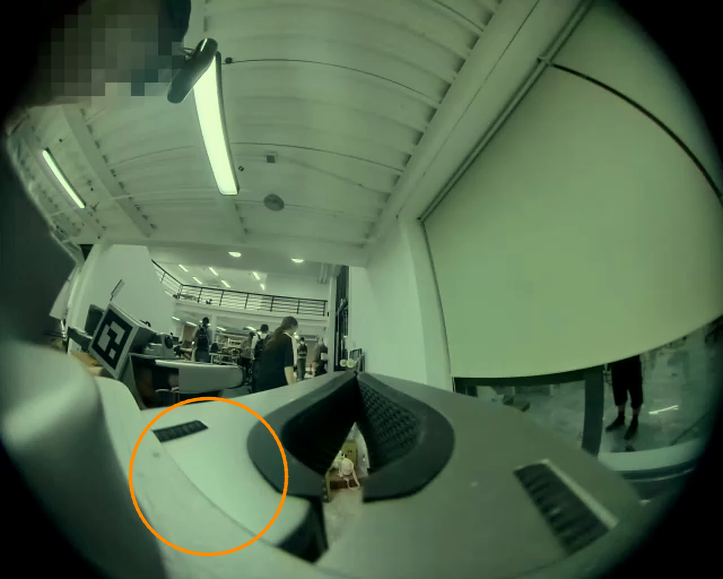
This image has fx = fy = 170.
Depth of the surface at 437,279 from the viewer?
approx. 1.28 meters
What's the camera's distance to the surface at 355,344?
approx. 2.66 meters
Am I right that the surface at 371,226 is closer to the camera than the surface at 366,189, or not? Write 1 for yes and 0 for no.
0
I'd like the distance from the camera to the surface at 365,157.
approx. 1.22 meters
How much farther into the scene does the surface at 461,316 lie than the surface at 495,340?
approx. 0.26 meters
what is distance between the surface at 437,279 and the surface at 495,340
approx. 0.64 meters
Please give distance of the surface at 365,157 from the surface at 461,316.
approx. 1.43 meters
